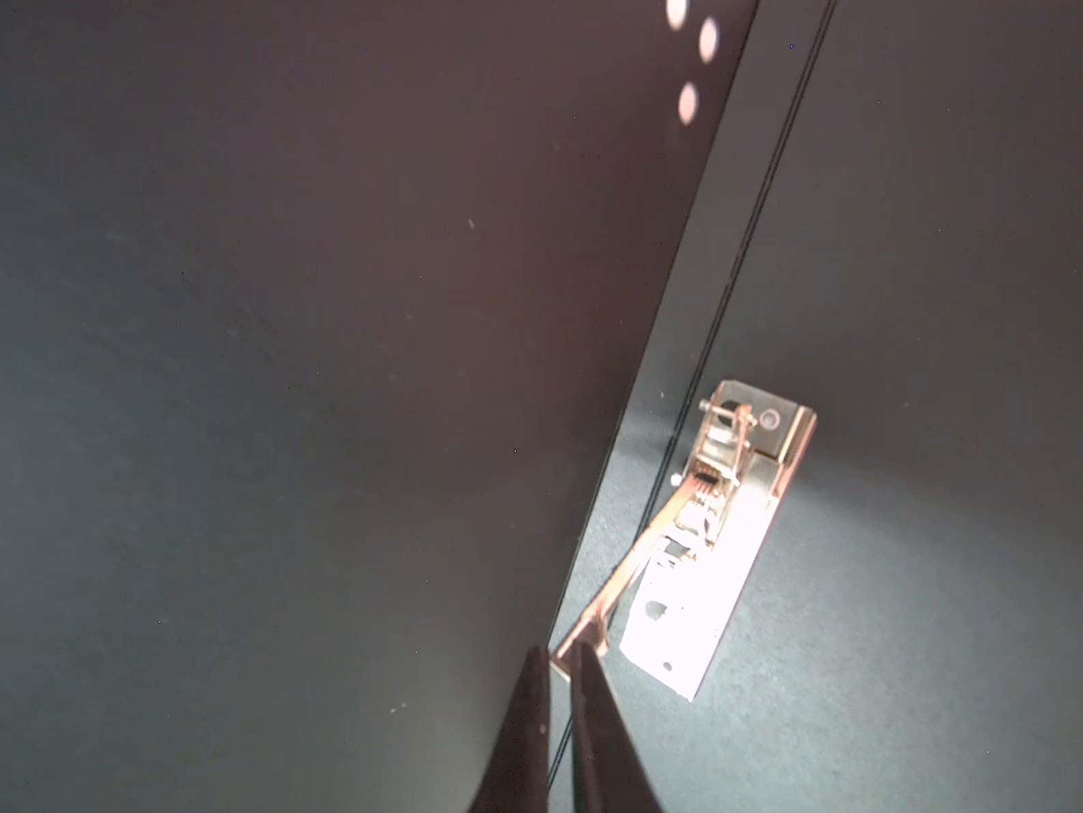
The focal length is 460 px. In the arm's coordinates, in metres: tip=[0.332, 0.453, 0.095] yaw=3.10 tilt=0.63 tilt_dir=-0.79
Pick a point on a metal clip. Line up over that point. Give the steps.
Metal clip: pixel (718, 540)
Going straight down, the gripper lands at: (651, 554)
Gap right in the picture ≈ 0.022 m
Gap up in the picture ≈ 0.007 m
Picture right, in the arm's axes = (cos(yaw), sin(yaw)) = (cos(3.10), sin(3.10)) = (-0.999, 0.042)
Picture up, in the arm's axes = (-sin(yaw), cos(yaw)) = (-0.042, -0.999)
Move = gap right × picture right + gap up × picture up = 0.022 × (-0.999, 0.042) + 0.007 × (-0.042, -0.999) = (-0.022, -0.006) m
New position = tip + move = (0.332, 0.453) + (-0.022, -0.006) = (0.310, 0.447) m
Length of the move = √((-0.022)² + (-0.006)²) = 0.023 m
Lined up before the move (within 0.02 m)? 0.023 ≥ 0.02, so no
